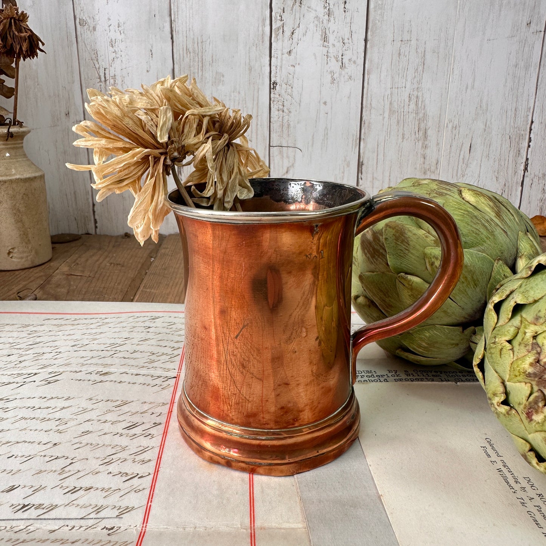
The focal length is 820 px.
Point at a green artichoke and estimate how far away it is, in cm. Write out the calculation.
Pixel: (418, 261)
Opposite edges: (378, 343), (506, 199)
Apparent size = sqrt((506 - 378)**2 + (343 - 199)**2) = 193 px
Real size ~ 9.7 cm
Depth = focal length * real size / apparent size = 820 * 9.7 / 193 = 41.2 cm
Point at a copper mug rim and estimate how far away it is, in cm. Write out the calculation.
Pixel: (277, 214)
Opposite edges: (170, 208), (370, 198)
Apparent size = sqrt((370 - 170)**2 + (208 - 198)**2) = 200 px
Real size ~ 8.2 cm
Depth = focal length * real size / apparent size = 820 * 8.2 / 200 = 33.6 cm
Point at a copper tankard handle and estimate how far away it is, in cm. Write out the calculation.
Pixel: (440, 277)
Opposite edges: (354, 381), (426, 198)
Apparent size = sqrt((426 - 354)**2 + (381 - 198)**2) = 197 px
Real size ~ 8.8 cm
Depth = focal length * real size / apparent size = 820 * 8.8 / 197 = 36.6 cm
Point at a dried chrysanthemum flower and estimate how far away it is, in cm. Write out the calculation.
Pixel: (165, 147)
Opposite edges: (75, 131), (268, 169)
Apparent size = sqrt((268 - 75)**2 + (169 - 131)**2) = 197 px
Real size ~ 8.5 cm
Depth = focal length * real size / apparent size = 820 * 8.5 / 197 = 35.4 cm
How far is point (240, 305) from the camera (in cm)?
34.6
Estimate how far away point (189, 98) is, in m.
0.361
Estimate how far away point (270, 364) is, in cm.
35.1
